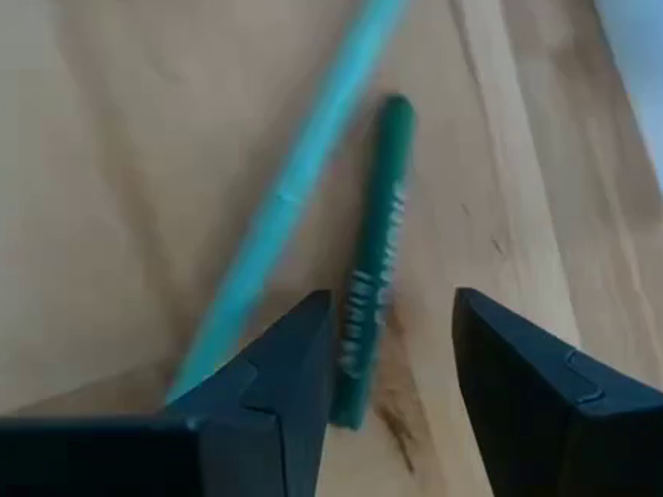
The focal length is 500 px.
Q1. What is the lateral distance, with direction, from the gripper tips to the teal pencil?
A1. 1 inch left

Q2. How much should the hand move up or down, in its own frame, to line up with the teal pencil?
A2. 1 inch up

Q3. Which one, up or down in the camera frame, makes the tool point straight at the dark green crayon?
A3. up

